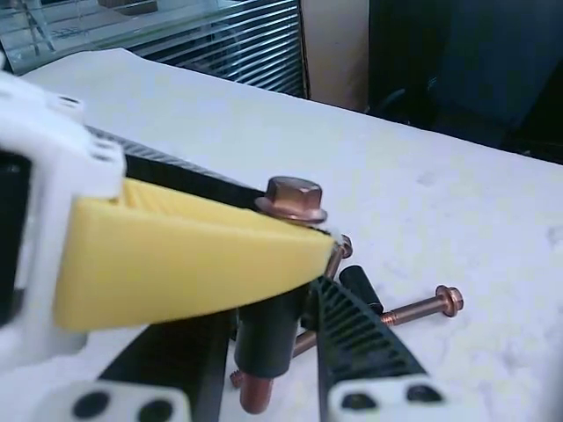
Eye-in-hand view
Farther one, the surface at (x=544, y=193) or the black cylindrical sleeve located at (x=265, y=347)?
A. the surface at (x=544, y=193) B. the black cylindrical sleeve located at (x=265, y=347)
A. the surface at (x=544, y=193)
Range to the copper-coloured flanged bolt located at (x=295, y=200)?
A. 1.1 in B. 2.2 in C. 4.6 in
C. 4.6 in
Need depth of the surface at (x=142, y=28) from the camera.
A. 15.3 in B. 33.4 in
B. 33.4 in
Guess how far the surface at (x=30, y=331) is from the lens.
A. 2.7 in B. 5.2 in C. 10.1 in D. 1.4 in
A. 2.7 in
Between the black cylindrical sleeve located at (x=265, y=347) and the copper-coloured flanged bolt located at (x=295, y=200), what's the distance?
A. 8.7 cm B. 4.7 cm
B. 4.7 cm
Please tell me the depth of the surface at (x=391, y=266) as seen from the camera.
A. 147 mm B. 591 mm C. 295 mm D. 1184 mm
C. 295 mm
